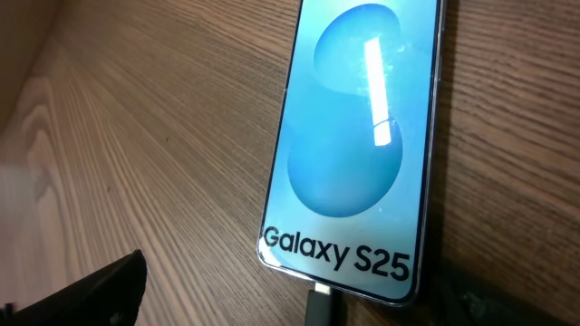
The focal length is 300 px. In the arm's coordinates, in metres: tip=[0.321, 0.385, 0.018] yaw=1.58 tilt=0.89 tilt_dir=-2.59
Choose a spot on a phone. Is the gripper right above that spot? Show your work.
Phone: pixel (343, 227)
Where the gripper would land: (318, 267)
Offset right in the image ≈ 0.011 m
Offset up in the image ≈ 0.014 m
Image right, in the arm's axes = (cos(yaw), sin(yaw)) = (cos(1.58), sin(1.58)) = (-0.009, 1.000)
Image up, in the arm's axes = (-sin(yaw), cos(yaw)) = (-1.000, -0.009)
Move = offset right · image right + offset up · image up = 0.011 · (-0.009, 1.000) + 0.014 · (-1.000, -0.009) = (-0.014, 0.011) m
New position = tip + move = (0.321, 0.385) + (-0.014, 0.011) = (0.307, 0.396) m
Length of the move = √((-0.014)² + 0.011²) = 0.018 m
Lined up (within 0.02 m)? 0.018 < 0.02, so yes
